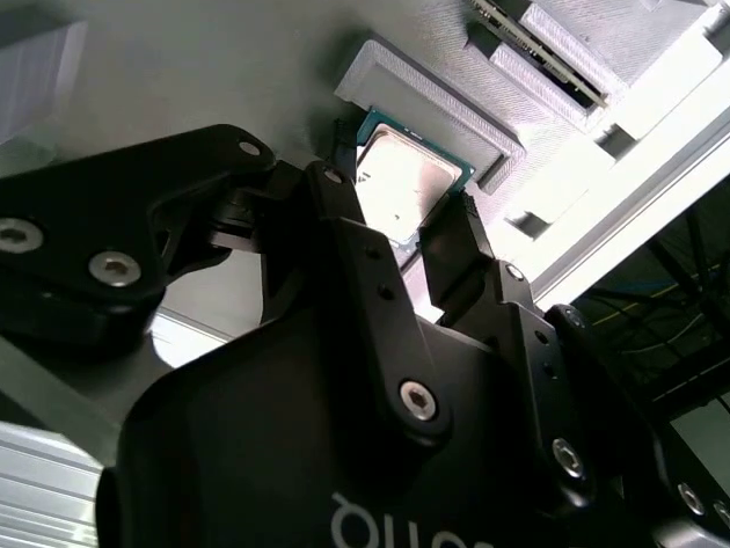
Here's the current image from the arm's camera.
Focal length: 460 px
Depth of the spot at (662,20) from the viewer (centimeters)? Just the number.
12.6

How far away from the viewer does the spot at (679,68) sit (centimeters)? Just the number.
14.1

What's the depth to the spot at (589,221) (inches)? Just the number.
6.9

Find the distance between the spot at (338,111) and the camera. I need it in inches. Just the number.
5.6

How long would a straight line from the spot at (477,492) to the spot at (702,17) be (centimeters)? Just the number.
14.5

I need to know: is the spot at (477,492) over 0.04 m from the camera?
Yes.

